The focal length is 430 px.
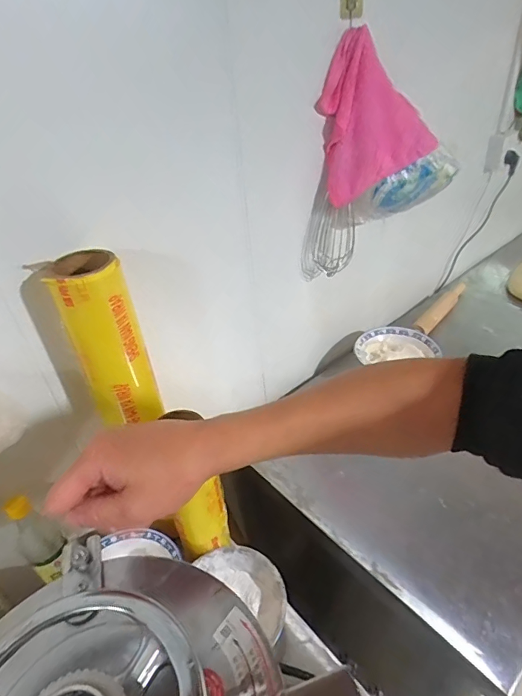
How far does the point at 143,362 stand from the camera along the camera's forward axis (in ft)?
2.05

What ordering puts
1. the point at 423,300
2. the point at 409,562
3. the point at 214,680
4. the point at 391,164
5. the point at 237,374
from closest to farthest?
the point at 214,680
the point at 409,562
the point at 391,164
the point at 237,374
the point at 423,300

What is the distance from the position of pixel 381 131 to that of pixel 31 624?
0.79 m

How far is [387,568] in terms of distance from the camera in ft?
2.28

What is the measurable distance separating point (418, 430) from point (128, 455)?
0.23m

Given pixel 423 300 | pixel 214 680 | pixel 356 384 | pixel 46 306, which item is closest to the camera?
pixel 214 680

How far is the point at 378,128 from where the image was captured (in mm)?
721

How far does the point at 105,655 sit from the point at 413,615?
0.51 meters

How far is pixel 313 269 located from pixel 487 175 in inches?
31.17

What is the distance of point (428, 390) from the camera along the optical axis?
1.125ft

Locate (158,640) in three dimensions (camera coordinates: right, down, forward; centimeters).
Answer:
(-6.3, 18.0, 26.7)

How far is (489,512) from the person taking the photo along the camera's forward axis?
726 millimetres

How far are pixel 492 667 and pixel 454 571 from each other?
133 millimetres

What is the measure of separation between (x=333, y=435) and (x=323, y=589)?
2.484 ft

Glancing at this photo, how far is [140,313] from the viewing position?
0.73 meters

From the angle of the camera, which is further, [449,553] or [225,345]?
[225,345]

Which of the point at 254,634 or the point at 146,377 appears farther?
the point at 146,377

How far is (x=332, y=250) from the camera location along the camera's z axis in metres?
0.87

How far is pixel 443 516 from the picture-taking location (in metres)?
0.75

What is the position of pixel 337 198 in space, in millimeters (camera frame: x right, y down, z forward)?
(151, -295, 854)

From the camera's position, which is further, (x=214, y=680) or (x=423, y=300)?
(x=423, y=300)

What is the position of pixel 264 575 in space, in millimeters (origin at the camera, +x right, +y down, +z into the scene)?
(7, 383, 729)

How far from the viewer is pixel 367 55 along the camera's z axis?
2.173ft
